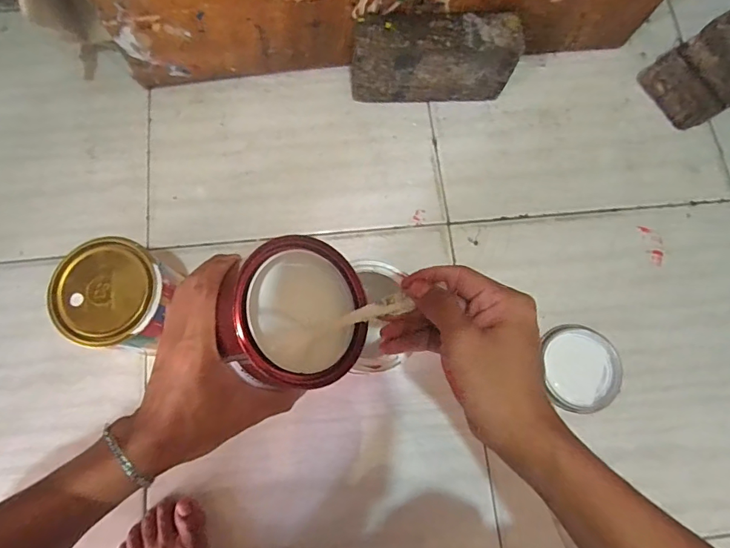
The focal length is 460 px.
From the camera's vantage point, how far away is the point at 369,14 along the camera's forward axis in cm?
56.8

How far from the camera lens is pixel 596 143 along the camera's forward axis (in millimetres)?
692

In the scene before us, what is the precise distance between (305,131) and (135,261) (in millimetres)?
329

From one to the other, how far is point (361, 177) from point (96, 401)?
0.444 meters

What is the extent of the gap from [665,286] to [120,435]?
0.647 metres

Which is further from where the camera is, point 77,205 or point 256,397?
point 77,205

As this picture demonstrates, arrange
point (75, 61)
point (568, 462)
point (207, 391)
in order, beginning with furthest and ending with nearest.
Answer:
point (75, 61), point (207, 391), point (568, 462)

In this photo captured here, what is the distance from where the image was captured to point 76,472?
30.0 cm

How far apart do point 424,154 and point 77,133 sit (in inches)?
19.58

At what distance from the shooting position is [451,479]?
1.807 feet

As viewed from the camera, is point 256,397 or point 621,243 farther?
point 621,243

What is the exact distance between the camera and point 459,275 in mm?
323

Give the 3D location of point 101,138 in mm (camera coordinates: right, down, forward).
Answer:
(-376, -194, 625)

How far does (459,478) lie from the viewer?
55.0 centimetres

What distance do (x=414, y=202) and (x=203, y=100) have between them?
0.343m

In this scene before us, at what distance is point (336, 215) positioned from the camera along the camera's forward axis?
630 mm

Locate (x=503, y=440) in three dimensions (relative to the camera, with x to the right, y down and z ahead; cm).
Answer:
(7.8, 9.5, 27.2)

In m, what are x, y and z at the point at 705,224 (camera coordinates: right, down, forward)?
(0.447, -0.066, 0.641)

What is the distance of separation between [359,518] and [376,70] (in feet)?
1.808

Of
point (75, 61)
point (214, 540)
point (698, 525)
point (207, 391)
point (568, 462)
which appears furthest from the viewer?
point (75, 61)

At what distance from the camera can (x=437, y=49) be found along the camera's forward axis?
57.4 centimetres

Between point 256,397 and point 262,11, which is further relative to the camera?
point 262,11

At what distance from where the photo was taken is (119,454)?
0.999 ft
